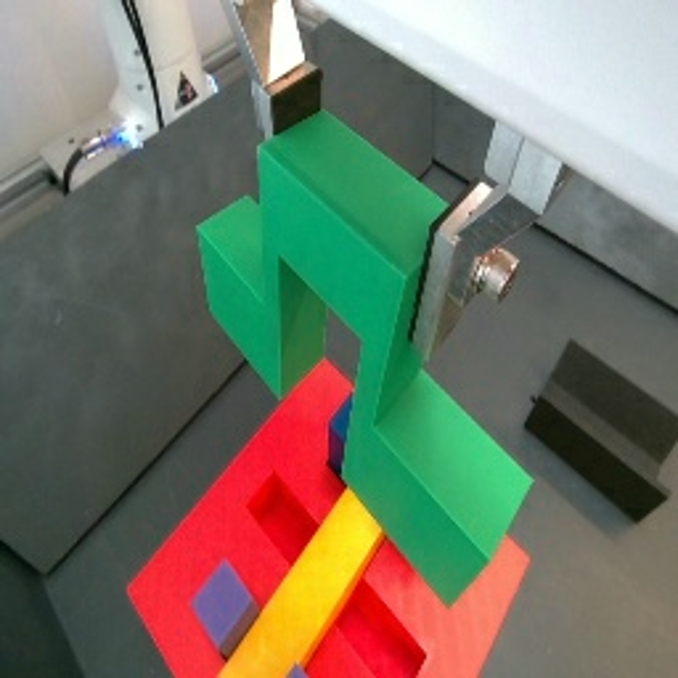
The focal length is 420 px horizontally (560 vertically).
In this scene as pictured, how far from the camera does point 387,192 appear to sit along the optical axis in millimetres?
138

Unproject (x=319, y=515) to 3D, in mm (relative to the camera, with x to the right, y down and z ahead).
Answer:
(-10, 110, 350)

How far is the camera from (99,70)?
739mm

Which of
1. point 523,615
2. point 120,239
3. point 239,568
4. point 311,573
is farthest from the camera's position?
point 120,239

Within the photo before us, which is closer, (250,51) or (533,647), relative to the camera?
(250,51)

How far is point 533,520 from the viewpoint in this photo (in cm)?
39.7

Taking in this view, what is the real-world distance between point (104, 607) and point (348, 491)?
239 millimetres

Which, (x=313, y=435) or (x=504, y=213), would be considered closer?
(x=504, y=213)

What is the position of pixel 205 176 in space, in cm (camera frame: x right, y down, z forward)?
(-13.9, -13.7, 45.7)

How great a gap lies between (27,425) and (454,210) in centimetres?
40.9

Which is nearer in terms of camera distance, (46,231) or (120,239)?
(46,231)

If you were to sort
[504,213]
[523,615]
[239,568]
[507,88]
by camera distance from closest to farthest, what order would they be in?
[507,88]
[504,213]
[239,568]
[523,615]

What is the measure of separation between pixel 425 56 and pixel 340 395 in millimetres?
337

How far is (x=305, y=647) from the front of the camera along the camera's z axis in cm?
28.0

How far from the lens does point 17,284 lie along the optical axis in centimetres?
36.6

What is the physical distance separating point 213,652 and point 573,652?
29.4 centimetres

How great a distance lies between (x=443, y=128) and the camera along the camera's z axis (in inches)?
25.46

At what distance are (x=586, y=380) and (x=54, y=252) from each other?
1.785 feet

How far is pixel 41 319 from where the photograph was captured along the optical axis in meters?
0.375

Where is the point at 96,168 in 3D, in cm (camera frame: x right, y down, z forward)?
(-34.7, -19.3, 60.8)

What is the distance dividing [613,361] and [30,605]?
0.614m

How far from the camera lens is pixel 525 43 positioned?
0.063 meters

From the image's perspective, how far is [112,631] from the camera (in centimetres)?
36.0
